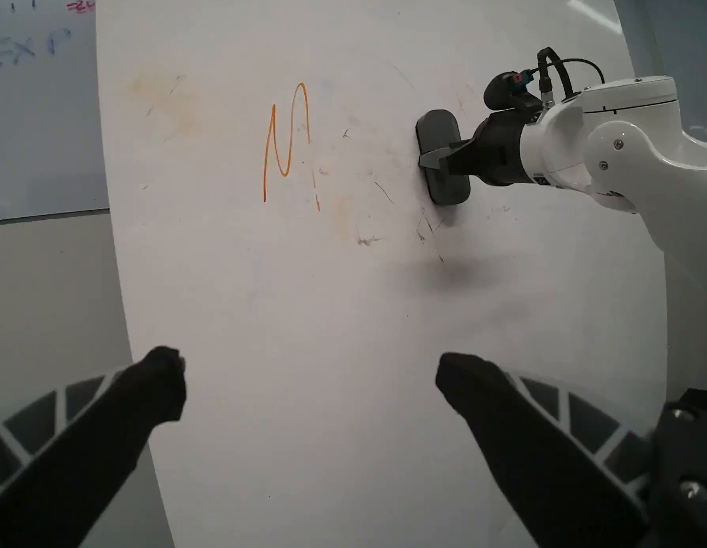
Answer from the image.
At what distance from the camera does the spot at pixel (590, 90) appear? Around 286 millimetres.
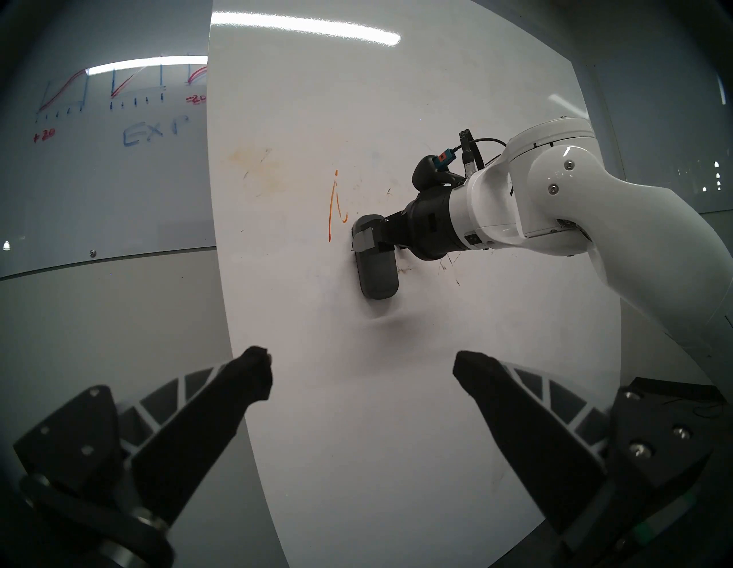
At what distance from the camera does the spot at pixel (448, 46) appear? Around 522 millimetres.
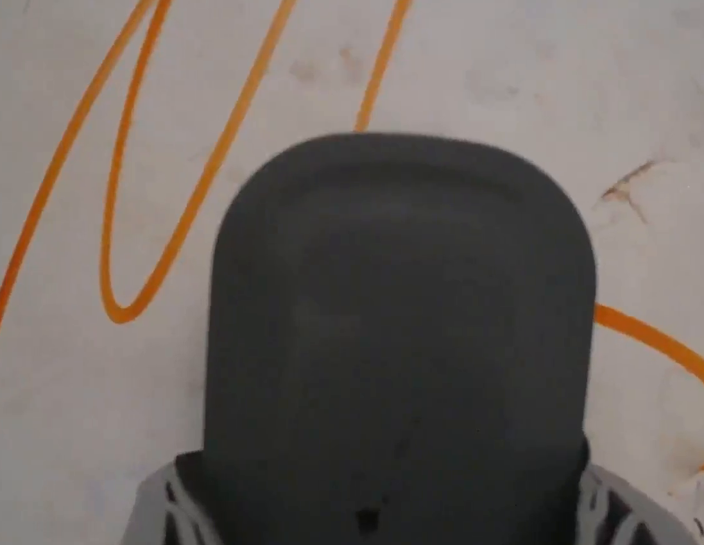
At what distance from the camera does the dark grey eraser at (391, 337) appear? Around 95 millimetres.
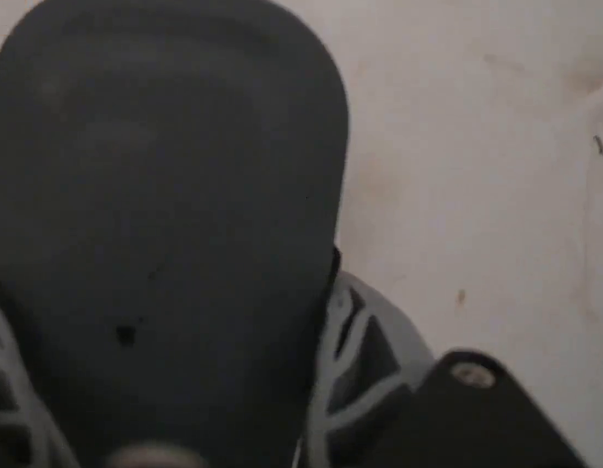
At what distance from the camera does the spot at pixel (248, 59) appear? Around 82 millimetres.
